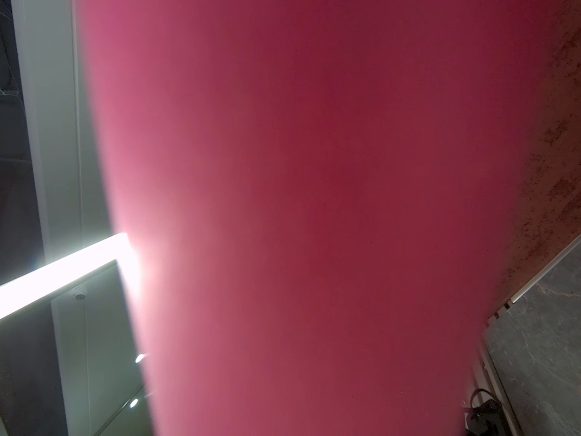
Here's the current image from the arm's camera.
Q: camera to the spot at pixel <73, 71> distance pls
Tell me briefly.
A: The spot at pixel <73, 71> lies at roughly 1.349 m from the camera.
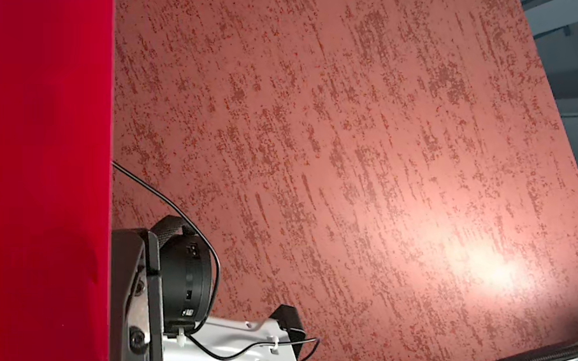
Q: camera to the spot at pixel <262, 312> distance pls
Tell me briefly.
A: The spot at pixel <262, 312> lies at roughly 0.831 m from the camera.
